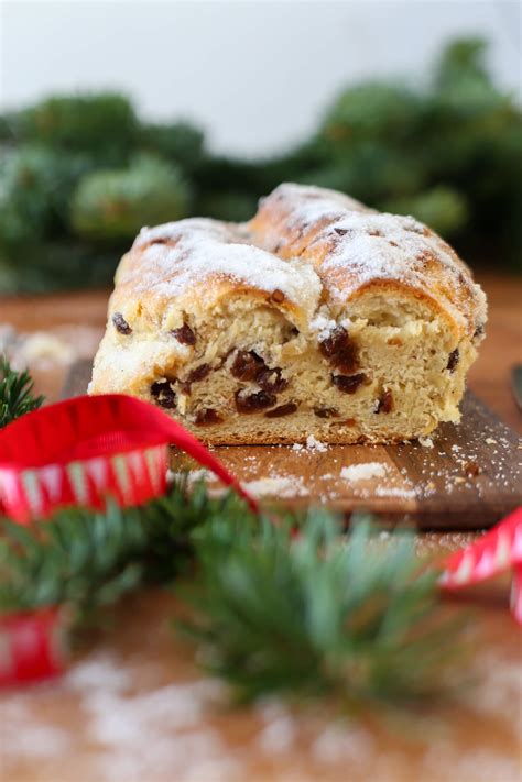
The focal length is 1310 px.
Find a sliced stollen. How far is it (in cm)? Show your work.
Position in the image: (295, 322)
Endpoints: (107, 326), (484, 326)
Apparent size = 484 - 107 = 377 px
Actual size ≈ 12.0 cm
Distance = focal length · actual size / apparent size = 1310 · 12.0 / 377 = 41.7 cm
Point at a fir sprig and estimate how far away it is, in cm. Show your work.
Position in the image: (316, 612)
Endpoints: (191, 583), (455, 647)
Apparent size = √((455 - 191)² + (647 - 583)²) = 272 px
Actual size ≈ 5.9 cm
Distance = focal length · actual size / apparent size = 1310 · 5.9 / 272 = 28.4 cm
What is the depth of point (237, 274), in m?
0.408
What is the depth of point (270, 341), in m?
0.413
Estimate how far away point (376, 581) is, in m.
0.288
